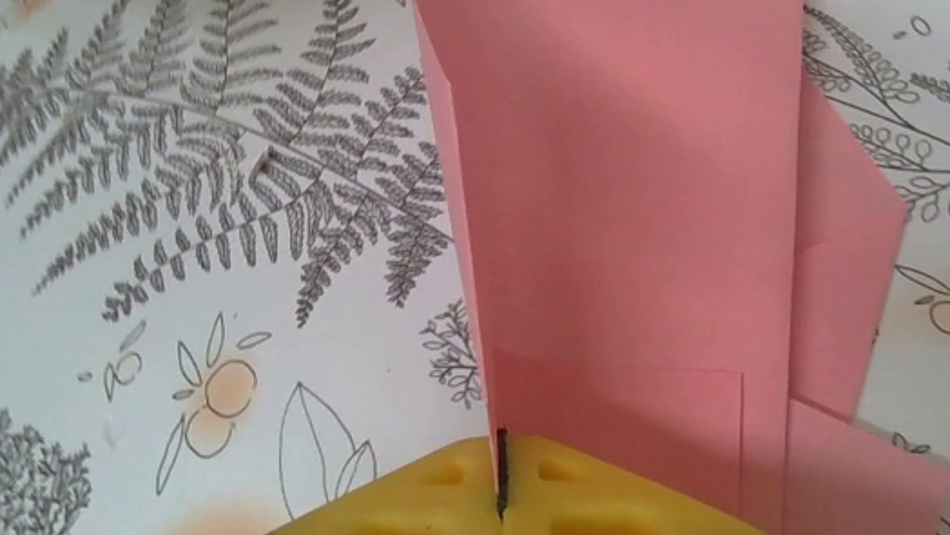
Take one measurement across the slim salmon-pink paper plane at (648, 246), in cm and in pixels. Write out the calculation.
True span ≈ 7.0 cm
Endpoints: (462, 280), (897, 201)
Span in pixels = √((897 − 462)² + (280 − 201)²) = 442 px
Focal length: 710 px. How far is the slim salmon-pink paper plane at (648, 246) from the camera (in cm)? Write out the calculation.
Depth = focal length × true span ÷ span in pixels = 710 × 7.0 ÷ 442 = 11.2 cm
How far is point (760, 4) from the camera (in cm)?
12.7
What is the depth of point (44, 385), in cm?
14.0
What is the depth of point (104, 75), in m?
0.184
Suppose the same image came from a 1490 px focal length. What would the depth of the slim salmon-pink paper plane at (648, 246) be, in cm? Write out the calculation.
Depth = focal length × true span ÷ span in pixels = 1490 × 7.0 ÷ 442 = 23.6 cm
